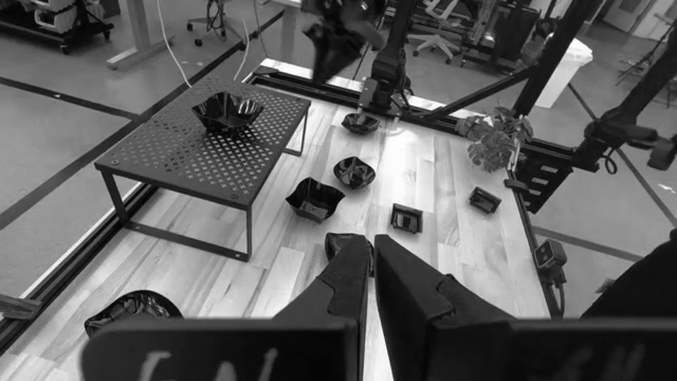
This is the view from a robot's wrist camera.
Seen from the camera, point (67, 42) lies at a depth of 2.42 m.
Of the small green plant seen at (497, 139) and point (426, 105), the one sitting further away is point (426, 105).
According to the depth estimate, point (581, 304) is 1.72 m from the camera.
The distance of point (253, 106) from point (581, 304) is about 1.92 m.
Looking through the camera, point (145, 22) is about 2.56 m away.
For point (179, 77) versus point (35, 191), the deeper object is point (179, 77).
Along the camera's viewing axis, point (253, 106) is 0.57 m out.
